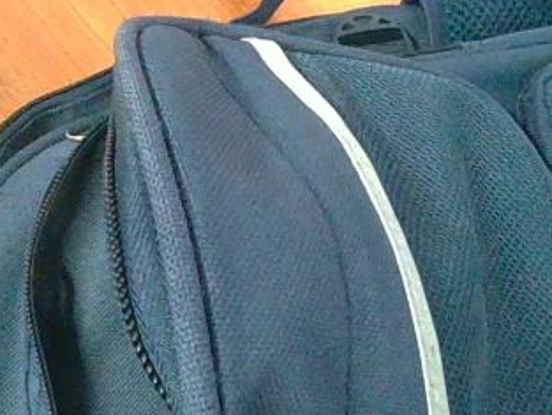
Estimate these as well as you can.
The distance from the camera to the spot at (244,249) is 12.1 cm.
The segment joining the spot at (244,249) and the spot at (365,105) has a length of 9.7 cm.
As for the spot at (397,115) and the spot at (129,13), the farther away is the spot at (129,13).
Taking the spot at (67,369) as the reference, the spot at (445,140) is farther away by 2.9 cm.
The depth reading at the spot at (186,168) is 12.1 cm.
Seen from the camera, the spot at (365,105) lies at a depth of 20.5 cm.
